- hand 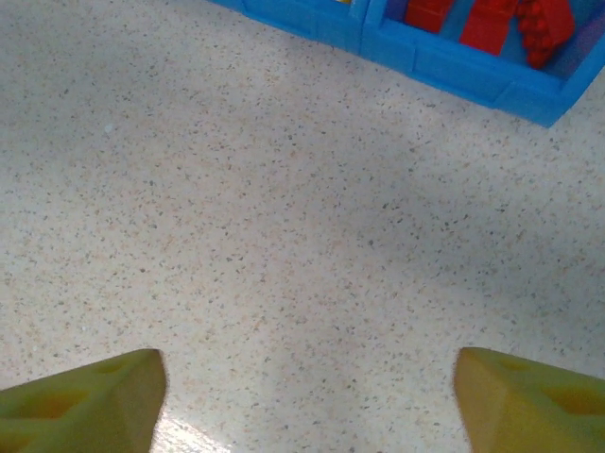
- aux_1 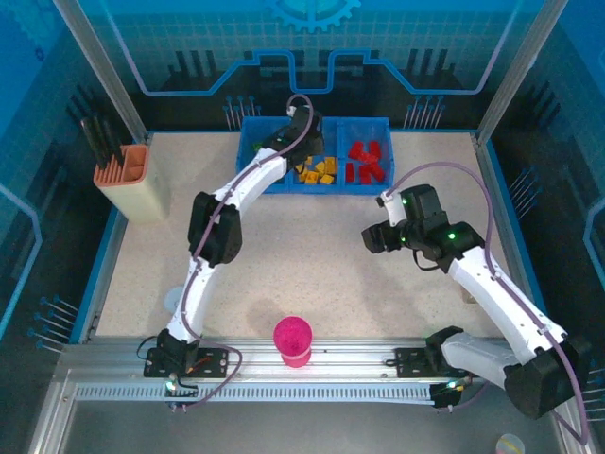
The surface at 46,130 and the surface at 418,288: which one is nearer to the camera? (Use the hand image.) Going with the surface at 418,288.
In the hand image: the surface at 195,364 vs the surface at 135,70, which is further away That's the surface at 135,70.
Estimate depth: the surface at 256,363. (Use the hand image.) About 268 millimeters from the camera.
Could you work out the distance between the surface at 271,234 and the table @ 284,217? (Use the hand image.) I get 17 millimeters.
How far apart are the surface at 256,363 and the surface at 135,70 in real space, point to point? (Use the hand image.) They're about 286 millimeters apart.
